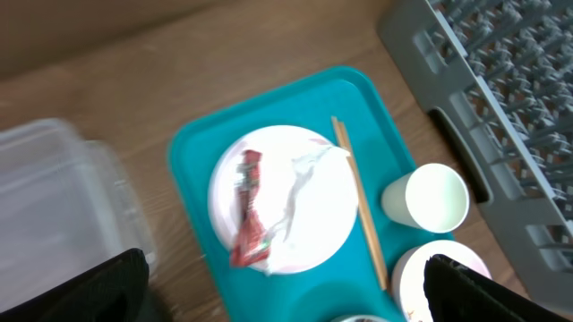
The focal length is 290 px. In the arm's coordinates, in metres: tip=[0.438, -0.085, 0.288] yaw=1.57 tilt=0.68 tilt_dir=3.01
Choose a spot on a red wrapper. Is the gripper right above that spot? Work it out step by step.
Red wrapper: pixel (252, 249)
Going straight down, the gripper lands at: (262, 236)
Gap right in the picture ≈ -0.011 m
Gap up in the picture ≈ -0.016 m
Picture right, in the arm's axes = (cos(yaw), sin(yaw)) = (cos(1.57), sin(1.57)) = (0.001, 1.000)
Picture up, in the arm's axes = (-sin(yaw), cos(yaw)) = (-1.000, 0.001)
Move = gap right × picture right + gap up × picture up = -0.011 × (0.001, 1.000) + (-0.016) × (-1.000, 0.001) = (0.016, -0.011) m
Target = tip + move = (0.438, -0.085) + (0.016, -0.011) = (0.454, -0.096) m
Distance to move = √(0.016² + (-0.011)²) = 0.019 m
Lined up (within 0.02 m)? 0.019 < 0.02, so yes
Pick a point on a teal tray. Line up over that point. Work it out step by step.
Teal tray: pixel (319, 294)
Going straight down, the gripper lands at: (262, 236)
Gap right in the picture ≈ 0.076 m
Gap up in the picture ≈ -0.074 m
Picture right, in the arm's axes = (cos(yaw), sin(yaw)) = (cos(1.57), sin(1.57)) = (0.001, 1.000)
Picture up, in the arm's axes = (-sin(yaw), cos(yaw)) = (-1.000, 0.001)
Move = gap right × picture right + gap up × picture up = 0.076 × (0.001, 1.000) + (-0.074) × (-1.000, 0.001) = (0.074, 0.076) m
Target = tip + move = (0.438, -0.085) + (0.074, 0.076) = (0.512, -0.009) m
Distance to move = √(0.074² + 0.076²) = 0.106 m
Lined up before the move (within 0.02 m)? 0.106 ≥ 0.02, so no
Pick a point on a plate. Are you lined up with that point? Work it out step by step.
Plate: pixel (283, 142)
Going straight down, the gripper lands at: (262, 236)
Gap right in the picture ≈ 0.026 m
Gap up in the picture ≈ 0.122 m
Picture right, in the arm's axes = (cos(yaw), sin(yaw)) = (cos(1.57), sin(1.57)) = (0.001, 1.000)
Picture up, in the arm's axes = (-sin(yaw), cos(yaw)) = (-1.000, 0.001)
Move = gap right × picture right + gap up × picture up = 0.026 × (0.001, 1.000) + 0.122 × (-1.000, 0.001) = (-0.122, 0.026) m
Target = tip + move = (0.438, -0.085) + (-0.122, 0.026) = (0.316, -0.059) m
Distance to move = √((-0.122)² + 0.026²) = 0.125 m
Lined up (within 0.02 m)? 0.125 ≥ 0.02, so no
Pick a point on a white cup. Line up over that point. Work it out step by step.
White cup: pixel (426, 197)
Going straight down, the gripper lands at: (262, 236)
Gap right in the picture ≈ 0.186 m
Gap up in the picture ≈ 0.046 m
Picture right, in the arm's axes = (cos(yaw), sin(yaw)) = (cos(1.57), sin(1.57)) = (0.001, 1.000)
Picture up, in the arm's axes = (-sin(yaw), cos(yaw)) = (-1.000, 0.001)
Move = gap right × picture right + gap up × picture up = 0.186 × (0.001, 1.000) + 0.046 × (-1.000, 0.001) = (-0.046, 0.186) m
Target = tip + move = (0.438, -0.085) + (-0.046, 0.186) = (0.392, 0.101) m
Distance to move = √((-0.046)² + 0.186²) = 0.192 m
Lined up before the move (within 0.02 m)? 0.192 ≥ 0.02, so no
